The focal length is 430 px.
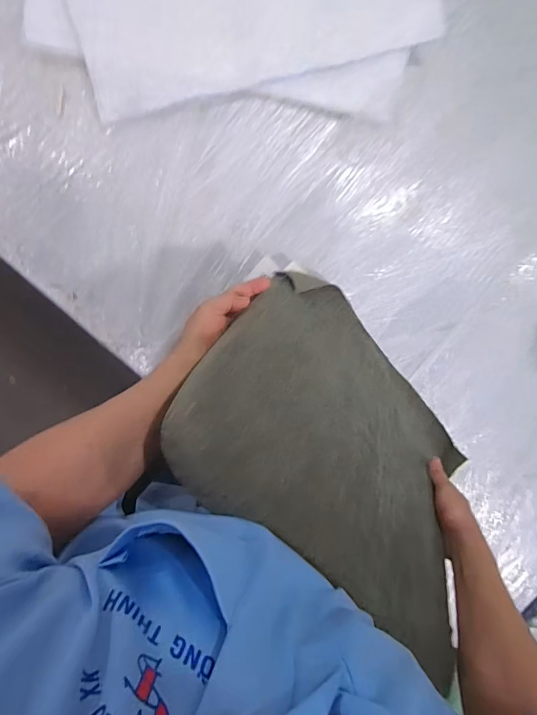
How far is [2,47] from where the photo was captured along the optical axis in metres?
0.642

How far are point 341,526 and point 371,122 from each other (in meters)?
0.612

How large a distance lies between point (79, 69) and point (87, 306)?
0.352 meters

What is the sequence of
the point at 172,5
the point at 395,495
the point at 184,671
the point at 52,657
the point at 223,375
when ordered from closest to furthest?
1. the point at 52,657
2. the point at 184,671
3. the point at 223,375
4. the point at 395,495
5. the point at 172,5

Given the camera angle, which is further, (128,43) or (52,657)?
(128,43)

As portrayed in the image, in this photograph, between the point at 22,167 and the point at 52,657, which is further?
the point at 22,167

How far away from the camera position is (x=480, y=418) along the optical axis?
0.784 m

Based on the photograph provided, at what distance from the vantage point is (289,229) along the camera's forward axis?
28.12 inches

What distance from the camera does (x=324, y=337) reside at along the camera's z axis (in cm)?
62.1

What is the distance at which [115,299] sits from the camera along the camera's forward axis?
702mm

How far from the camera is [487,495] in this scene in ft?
2.605

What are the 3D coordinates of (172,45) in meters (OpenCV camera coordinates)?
(-0.144, -0.466, 0.645)

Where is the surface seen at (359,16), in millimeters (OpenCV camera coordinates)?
(141, -529, 668)

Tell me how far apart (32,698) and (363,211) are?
2.358 ft

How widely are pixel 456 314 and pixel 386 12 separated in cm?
49.2

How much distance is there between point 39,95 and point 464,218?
70.6 centimetres

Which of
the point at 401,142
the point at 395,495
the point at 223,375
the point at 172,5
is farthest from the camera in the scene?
the point at 401,142

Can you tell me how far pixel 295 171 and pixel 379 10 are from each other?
27.0 cm

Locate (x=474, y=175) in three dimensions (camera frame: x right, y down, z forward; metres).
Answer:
(0.351, -0.312, 0.737)

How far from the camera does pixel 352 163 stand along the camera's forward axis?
2.340 ft

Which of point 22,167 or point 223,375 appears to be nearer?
point 223,375

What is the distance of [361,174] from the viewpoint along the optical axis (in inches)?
28.24

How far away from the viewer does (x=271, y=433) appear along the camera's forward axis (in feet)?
1.389
